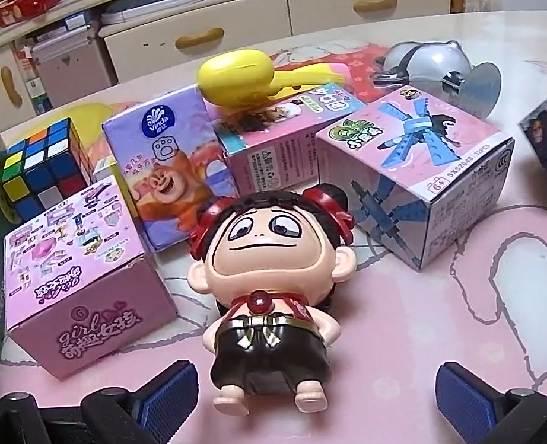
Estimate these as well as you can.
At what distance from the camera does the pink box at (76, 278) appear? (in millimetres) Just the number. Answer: 161
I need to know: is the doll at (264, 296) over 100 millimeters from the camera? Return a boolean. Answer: True
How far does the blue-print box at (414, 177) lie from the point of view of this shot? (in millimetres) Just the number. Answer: 162
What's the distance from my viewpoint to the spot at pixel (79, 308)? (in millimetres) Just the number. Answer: 163
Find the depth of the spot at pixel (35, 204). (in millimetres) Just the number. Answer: 245
